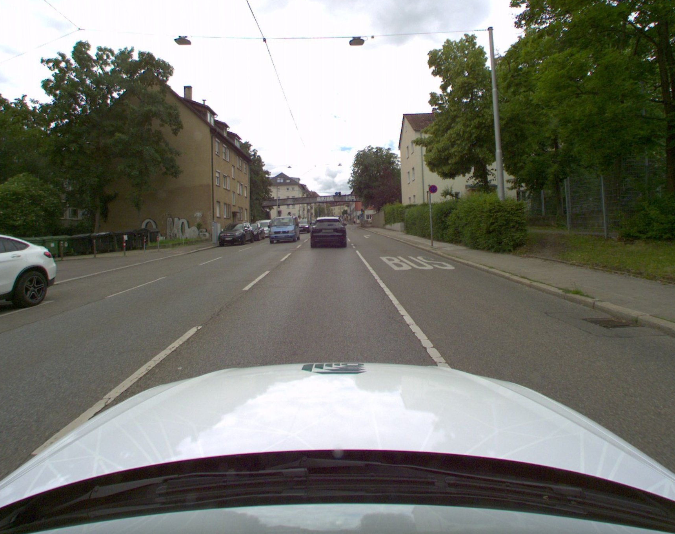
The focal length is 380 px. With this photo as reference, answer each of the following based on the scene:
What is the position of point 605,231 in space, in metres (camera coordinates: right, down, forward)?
(10.10, -1.37, 14.60)

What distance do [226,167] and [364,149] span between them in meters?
26.7

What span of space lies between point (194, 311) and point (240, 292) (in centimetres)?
157

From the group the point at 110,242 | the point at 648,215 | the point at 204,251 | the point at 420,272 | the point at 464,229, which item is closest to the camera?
the point at 420,272

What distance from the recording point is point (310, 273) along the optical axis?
1096 centimetres

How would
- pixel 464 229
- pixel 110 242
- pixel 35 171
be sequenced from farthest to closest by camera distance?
1. pixel 35 171
2. pixel 110 242
3. pixel 464 229

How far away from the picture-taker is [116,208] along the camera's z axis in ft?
105

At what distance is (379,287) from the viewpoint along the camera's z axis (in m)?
8.51

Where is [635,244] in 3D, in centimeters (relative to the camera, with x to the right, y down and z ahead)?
(843, -68, 1100)

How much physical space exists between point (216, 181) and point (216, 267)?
74.9 feet

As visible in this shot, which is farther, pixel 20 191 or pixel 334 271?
pixel 20 191

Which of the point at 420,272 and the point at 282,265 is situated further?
the point at 282,265

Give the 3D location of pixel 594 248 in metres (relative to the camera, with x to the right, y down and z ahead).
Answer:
(7.44, -0.57, 11.26)

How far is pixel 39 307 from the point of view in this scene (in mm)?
7857

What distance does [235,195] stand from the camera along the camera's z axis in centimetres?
4037

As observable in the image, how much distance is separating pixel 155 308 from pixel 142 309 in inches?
8.6

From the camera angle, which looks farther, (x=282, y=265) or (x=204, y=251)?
(x=204, y=251)

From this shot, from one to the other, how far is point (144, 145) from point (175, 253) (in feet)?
38.5

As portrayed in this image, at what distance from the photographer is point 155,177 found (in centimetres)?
3146

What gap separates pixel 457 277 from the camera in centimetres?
967

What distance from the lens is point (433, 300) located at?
7116 millimetres

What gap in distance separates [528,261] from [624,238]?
11.2 feet

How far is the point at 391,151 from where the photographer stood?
2232 inches
